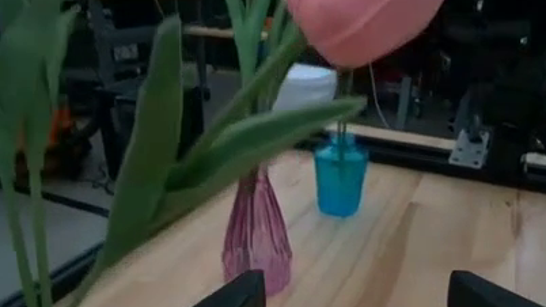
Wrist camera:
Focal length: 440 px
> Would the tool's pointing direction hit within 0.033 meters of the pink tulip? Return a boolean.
false
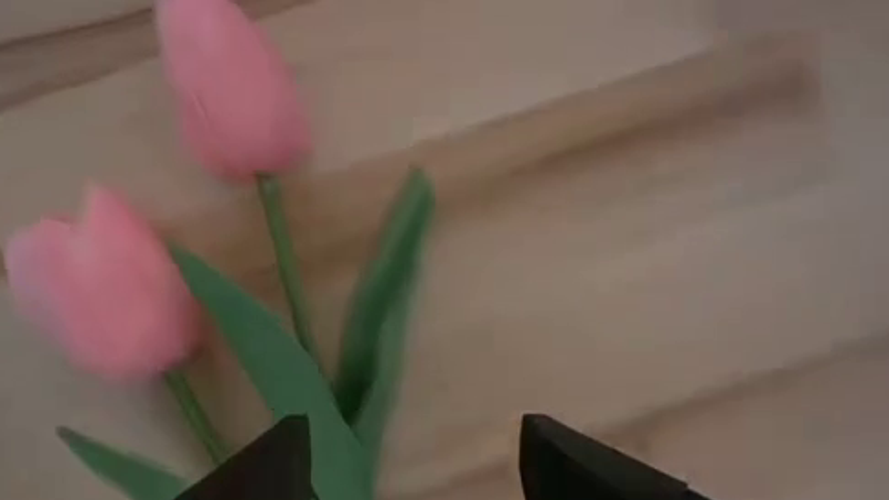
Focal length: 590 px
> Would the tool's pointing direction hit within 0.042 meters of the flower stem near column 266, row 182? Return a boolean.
false
